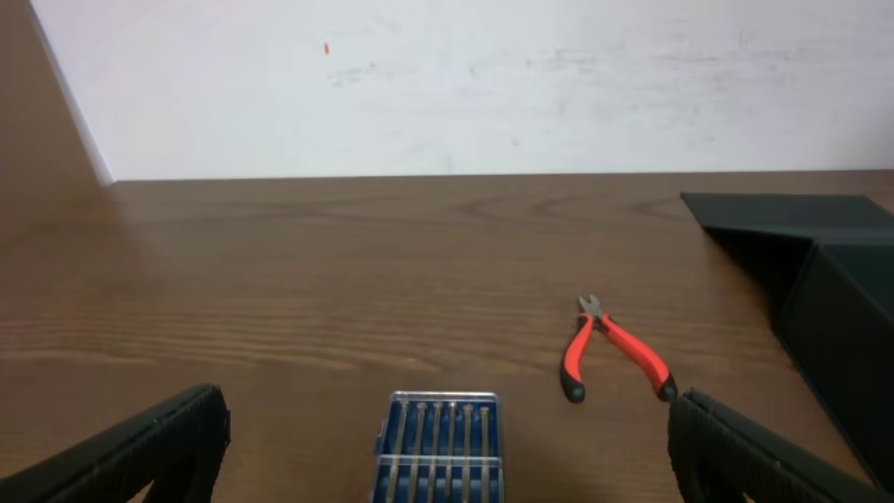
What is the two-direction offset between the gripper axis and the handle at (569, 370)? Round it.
Move 8 cm to the right and 13 cm down.
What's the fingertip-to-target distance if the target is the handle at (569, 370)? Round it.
23 cm away.
